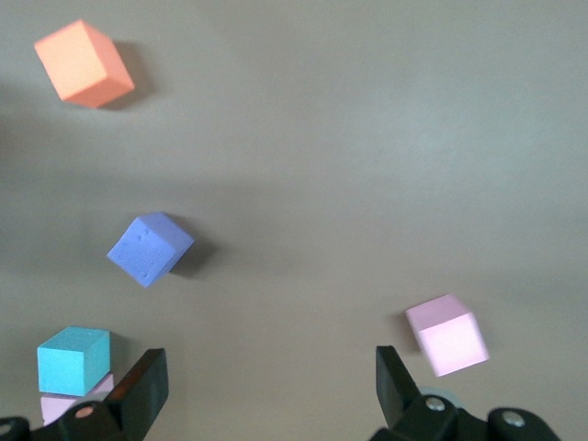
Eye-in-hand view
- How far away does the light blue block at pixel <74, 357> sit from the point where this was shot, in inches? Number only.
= 17.1
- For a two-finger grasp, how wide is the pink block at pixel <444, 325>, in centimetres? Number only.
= 6.6
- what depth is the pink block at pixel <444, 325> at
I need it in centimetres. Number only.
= 39.9
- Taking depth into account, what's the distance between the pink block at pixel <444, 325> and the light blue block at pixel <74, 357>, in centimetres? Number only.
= 44.5
